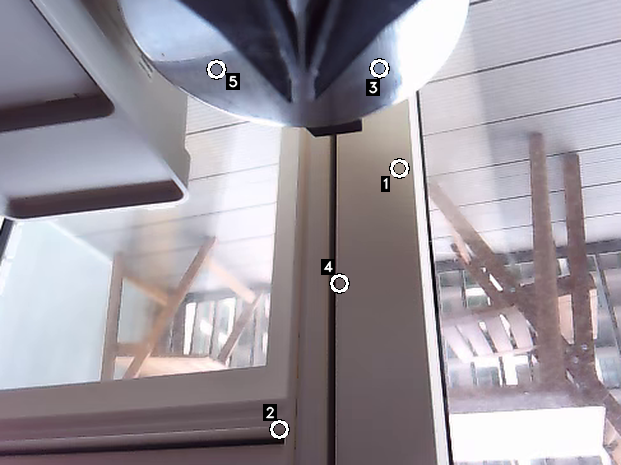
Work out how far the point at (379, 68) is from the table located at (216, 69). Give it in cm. About 15.1 centimetres.
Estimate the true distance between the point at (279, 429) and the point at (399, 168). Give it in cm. About 32.5 centimetres.
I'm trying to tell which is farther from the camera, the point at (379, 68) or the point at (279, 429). The point at (279, 429).
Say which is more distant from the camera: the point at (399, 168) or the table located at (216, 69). The point at (399, 168).
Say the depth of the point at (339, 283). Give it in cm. About 64.7 centimetres.
